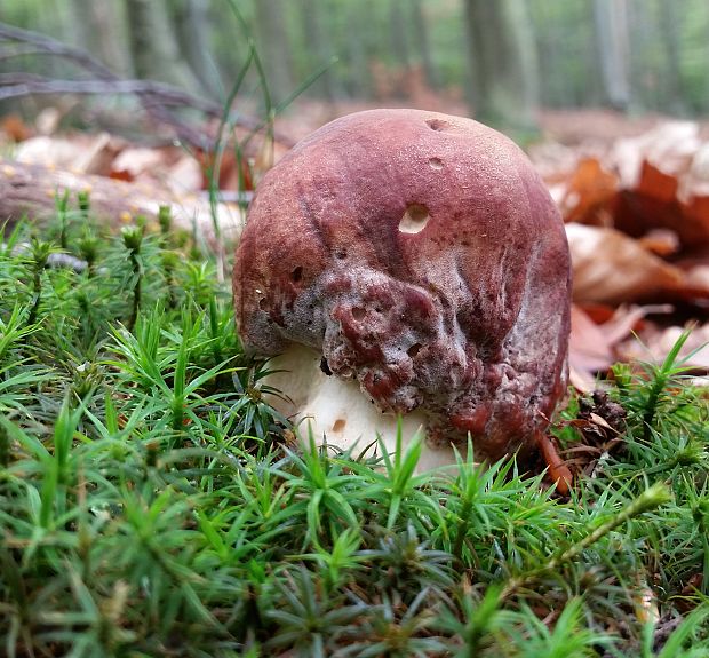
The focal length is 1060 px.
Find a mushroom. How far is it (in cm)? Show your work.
Position in the image: (408, 285)
Edge pixels: (305, 141), (528, 453)
Size in the image = sqrt((528 - 305)^2 + (453 - 141)^2) = 384 px
Actual size ≈ 8.4 cm
Depth = focal length * actual size / size in the image = 1060 * 8.4 / 384 = 23.2 cm
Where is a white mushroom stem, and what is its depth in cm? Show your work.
Position in the image: (342, 410)
Edge pixels: (269, 369), (449, 465)
Size in the image = sqrt((449 - 269)^2 + (465 - 369)^2) = 204 px
Actual size ≈ 4.6 cm
Depth = focal length * actual size / size in the image = 1060 * 4.6 / 204 = 23.9 cm
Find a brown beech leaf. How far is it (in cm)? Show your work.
Position in the image: (616, 267)
Edge pixels: (571, 251), (680, 287)
Size in the image = sqrt((680 - 571)^2 + (287 - 251)^2) = 115 px
Actual size ≈ 4.3 cm
Depth = focal length * actual size / size in the image = 1060 * 4.3 / 115 = 39.6 cm
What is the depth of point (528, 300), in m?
0.244
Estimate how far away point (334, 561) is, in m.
0.191
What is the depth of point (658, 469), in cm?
24.1
